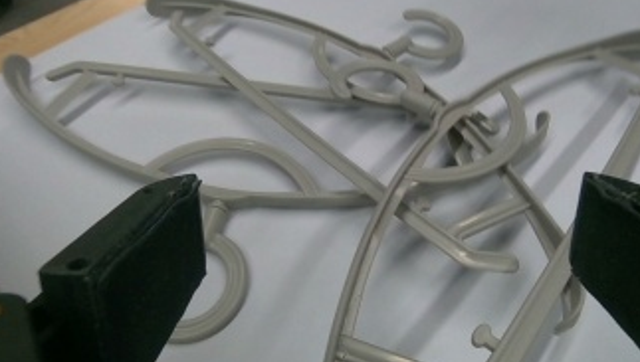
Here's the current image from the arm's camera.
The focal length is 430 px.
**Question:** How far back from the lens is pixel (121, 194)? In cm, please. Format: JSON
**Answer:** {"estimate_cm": 29.3}

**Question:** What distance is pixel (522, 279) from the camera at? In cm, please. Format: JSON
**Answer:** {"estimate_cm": 23.9}

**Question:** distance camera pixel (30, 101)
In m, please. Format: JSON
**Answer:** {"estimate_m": 0.342}

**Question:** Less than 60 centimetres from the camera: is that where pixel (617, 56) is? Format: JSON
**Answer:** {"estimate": true}

